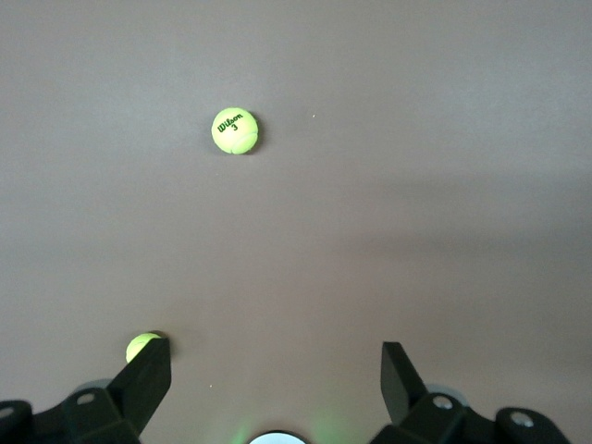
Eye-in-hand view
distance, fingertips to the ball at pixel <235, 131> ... 40.6 cm
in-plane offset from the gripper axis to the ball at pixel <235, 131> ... 8.1 cm left / 16.5 cm up
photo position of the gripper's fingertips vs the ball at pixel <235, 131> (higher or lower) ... lower
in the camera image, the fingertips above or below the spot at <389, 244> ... below
